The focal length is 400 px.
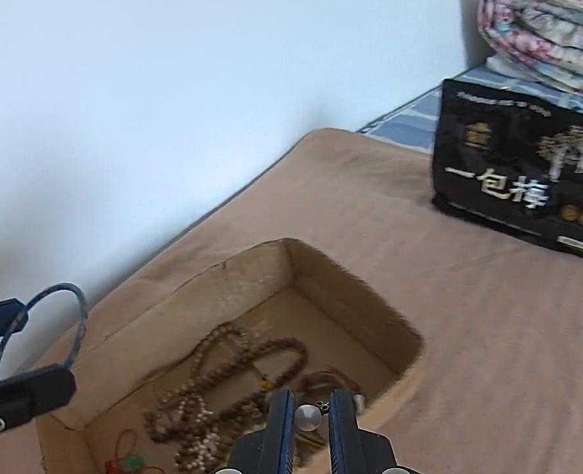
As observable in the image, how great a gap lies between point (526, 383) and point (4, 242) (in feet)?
1.630

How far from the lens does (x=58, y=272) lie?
0.391 metres

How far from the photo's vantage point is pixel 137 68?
38.9cm

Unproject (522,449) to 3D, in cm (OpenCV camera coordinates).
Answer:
(16.3, 14.4, 21.7)

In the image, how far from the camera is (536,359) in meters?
0.272

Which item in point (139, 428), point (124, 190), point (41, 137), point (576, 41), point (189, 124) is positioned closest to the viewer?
point (139, 428)

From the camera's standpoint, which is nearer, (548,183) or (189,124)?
(548,183)

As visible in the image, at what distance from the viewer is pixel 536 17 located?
74.6 cm

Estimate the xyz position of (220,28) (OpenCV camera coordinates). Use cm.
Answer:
(-8.9, -26.1, 44.3)

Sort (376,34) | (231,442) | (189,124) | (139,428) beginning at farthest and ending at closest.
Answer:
(376,34) → (189,124) → (139,428) → (231,442)

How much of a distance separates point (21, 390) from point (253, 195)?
0.426 metres

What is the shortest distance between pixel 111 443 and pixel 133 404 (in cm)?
4.0

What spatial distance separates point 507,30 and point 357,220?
78.8 centimetres

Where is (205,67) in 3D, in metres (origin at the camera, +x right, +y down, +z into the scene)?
(-0.104, -0.209, 0.452)

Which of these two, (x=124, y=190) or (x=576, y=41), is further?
(x=576, y=41)

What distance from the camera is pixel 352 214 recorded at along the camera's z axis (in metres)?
0.461

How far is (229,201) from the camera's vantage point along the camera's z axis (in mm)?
522

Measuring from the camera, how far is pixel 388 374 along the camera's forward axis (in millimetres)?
285

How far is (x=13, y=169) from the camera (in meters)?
0.323

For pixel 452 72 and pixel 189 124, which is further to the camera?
pixel 452 72

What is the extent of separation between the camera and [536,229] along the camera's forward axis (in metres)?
0.366

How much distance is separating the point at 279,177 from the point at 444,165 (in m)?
0.231

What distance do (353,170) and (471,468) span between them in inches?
15.99
